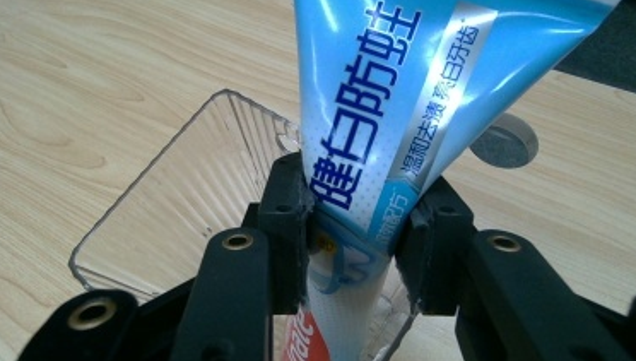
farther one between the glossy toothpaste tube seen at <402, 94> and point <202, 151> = point <202, 151>
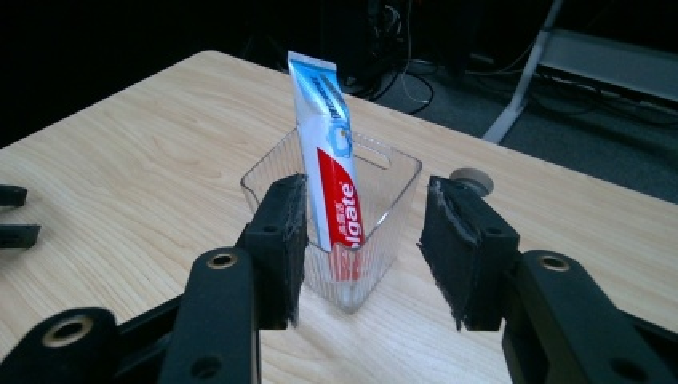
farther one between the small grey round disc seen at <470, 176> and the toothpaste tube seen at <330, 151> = the small grey round disc
